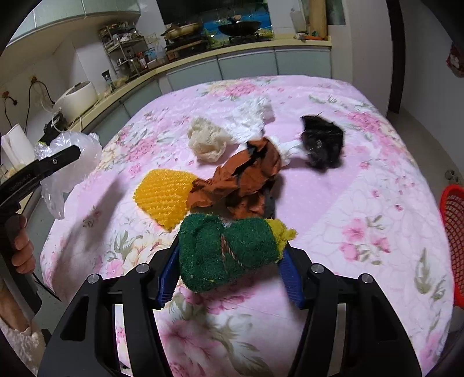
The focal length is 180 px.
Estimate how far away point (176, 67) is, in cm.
93.7
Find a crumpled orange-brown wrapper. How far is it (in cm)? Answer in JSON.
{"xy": [246, 179], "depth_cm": 13.9}
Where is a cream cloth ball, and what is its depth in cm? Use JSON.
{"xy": [207, 142], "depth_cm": 20.9}
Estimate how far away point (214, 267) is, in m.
0.09
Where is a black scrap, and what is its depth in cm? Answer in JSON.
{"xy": [322, 142], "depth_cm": 16.1}
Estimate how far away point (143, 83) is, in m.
0.85
